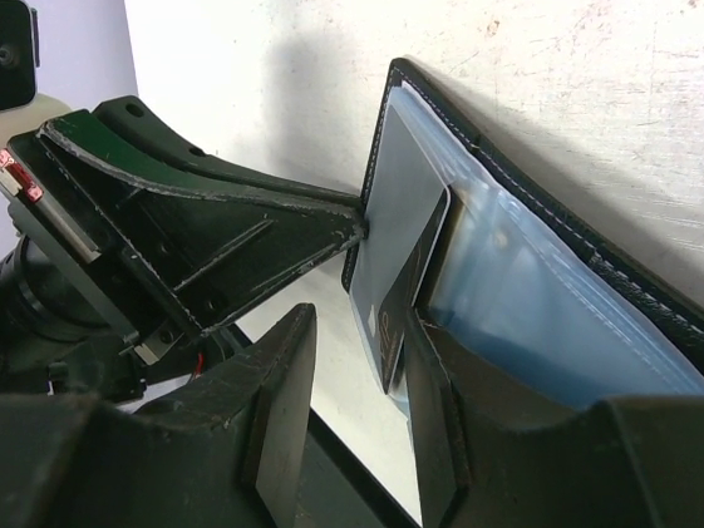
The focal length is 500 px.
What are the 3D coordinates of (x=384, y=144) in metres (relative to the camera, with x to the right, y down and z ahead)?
(0.011, -0.041, 0.167)

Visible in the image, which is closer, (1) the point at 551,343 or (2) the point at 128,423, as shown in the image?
(2) the point at 128,423

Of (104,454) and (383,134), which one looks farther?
(383,134)

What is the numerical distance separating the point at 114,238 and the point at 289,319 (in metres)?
0.098

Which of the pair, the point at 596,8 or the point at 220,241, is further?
the point at 220,241

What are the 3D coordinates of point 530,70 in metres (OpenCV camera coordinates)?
(0.045, -0.049, 0.121)

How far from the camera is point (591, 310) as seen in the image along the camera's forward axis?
0.336 ft

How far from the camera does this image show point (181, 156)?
0.666 ft

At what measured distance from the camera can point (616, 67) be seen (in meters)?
0.102

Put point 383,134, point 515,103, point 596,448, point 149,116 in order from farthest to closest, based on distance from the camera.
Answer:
point 149,116 → point 383,134 → point 515,103 → point 596,448

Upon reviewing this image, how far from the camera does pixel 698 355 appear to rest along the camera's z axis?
8.7cm

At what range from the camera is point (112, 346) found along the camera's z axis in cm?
44.9

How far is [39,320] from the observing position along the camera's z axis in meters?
0.227

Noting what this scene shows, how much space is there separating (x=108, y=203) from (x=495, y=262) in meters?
0.146

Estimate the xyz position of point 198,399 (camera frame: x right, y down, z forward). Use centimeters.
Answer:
(-2.4, 2.1, 7.9)

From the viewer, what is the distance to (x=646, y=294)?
96 mm

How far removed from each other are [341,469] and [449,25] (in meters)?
0.233

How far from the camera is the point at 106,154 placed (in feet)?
0.594

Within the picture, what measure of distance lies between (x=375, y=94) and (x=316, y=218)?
51 mm

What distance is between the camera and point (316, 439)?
0.304 m

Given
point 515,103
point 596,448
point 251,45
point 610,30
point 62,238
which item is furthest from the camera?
point 251,45

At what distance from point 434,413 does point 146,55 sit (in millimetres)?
585

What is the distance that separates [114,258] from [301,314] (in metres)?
0.105
